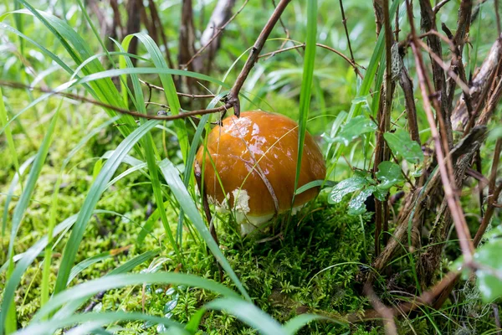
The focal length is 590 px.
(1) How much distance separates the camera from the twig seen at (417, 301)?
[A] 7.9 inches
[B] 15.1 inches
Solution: [B] 15.1 inches
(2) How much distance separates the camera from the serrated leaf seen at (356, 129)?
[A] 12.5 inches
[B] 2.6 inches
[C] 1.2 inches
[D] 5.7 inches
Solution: [A] 12.5 inches
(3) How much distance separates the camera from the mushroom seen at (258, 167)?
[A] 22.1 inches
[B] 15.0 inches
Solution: [B] 15.0 inches
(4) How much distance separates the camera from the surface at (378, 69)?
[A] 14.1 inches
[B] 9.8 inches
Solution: [A] 14.1 inches
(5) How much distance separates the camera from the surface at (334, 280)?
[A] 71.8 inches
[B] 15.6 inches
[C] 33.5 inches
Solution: [B] 15.6 inches
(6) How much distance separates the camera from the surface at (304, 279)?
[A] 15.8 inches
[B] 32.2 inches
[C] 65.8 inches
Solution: [A] 15.8 inches
